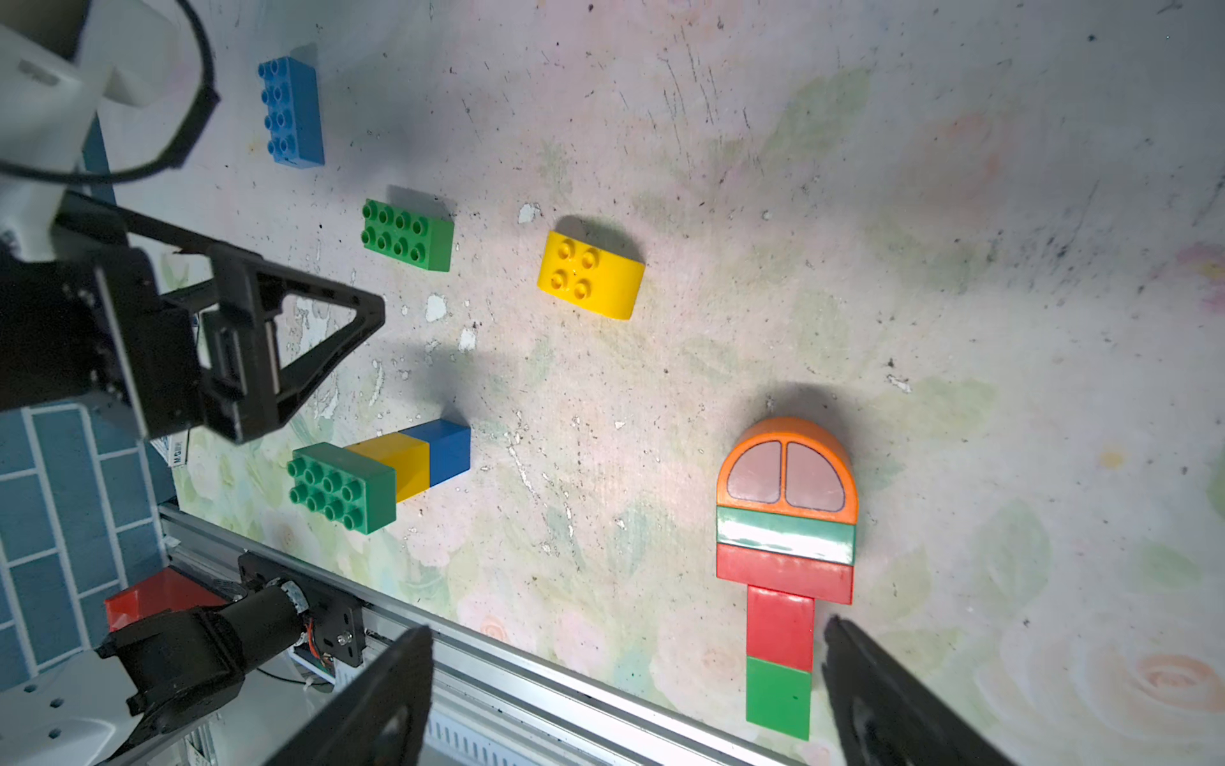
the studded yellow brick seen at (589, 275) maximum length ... 58 millimetres.
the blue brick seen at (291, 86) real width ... 38 millimetres.
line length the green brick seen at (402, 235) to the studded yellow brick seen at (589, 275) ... 147 millimetres.
